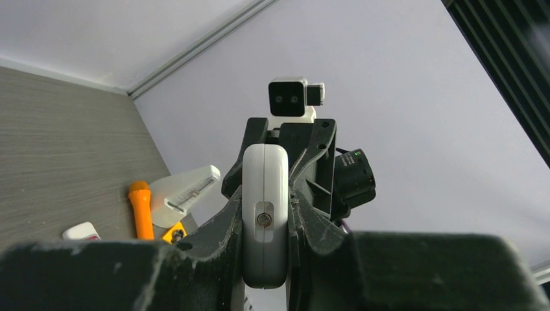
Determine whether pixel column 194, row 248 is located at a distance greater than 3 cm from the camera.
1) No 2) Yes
2
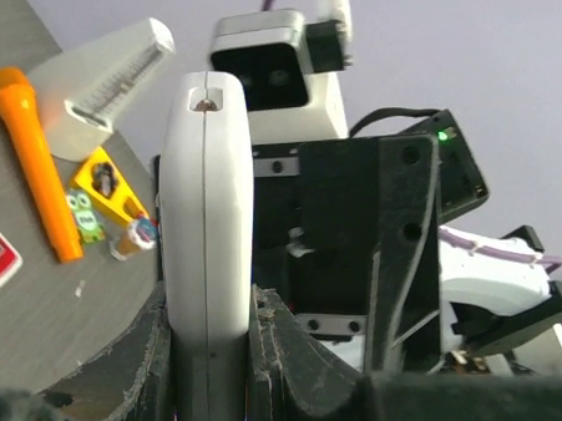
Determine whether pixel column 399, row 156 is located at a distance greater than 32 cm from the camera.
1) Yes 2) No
2
